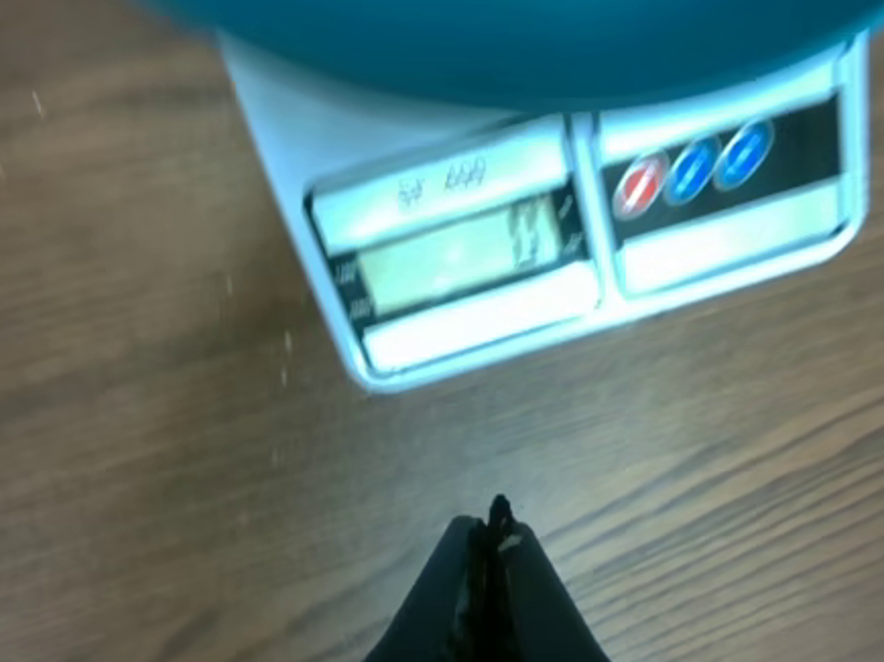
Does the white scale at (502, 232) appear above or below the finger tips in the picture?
above

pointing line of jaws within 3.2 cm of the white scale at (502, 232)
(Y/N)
Y

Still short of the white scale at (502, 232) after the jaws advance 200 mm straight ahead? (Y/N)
N

